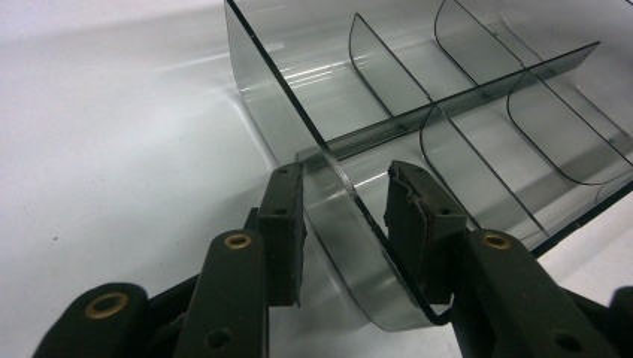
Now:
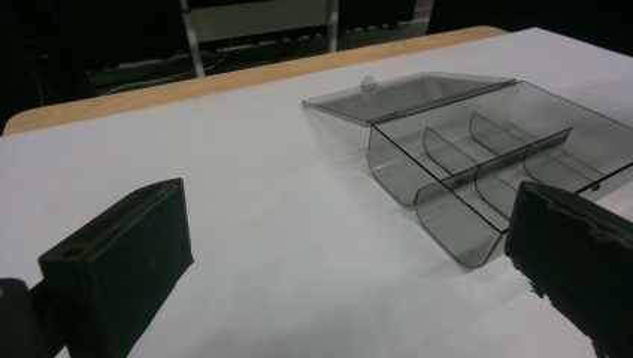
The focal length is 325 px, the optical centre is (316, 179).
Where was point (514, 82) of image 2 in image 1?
out of view
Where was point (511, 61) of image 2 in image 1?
out of view
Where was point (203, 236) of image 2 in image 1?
out of view
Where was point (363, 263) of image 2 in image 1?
hidden
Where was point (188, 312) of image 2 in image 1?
out of view
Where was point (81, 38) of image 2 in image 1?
out of view
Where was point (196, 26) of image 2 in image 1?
out of view
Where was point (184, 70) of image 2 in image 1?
out of view
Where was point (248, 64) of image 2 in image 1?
out of view
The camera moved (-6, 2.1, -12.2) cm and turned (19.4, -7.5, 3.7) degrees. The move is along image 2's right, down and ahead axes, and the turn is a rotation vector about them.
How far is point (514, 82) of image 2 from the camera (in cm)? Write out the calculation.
In image 1: out of view, so can't triangulate
Estimated depth ≈ 31.1 cm
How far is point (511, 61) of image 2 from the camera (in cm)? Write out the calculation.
In image 1: out of view, so can't triangulate
Estimated depth ≈ 46.0 cm
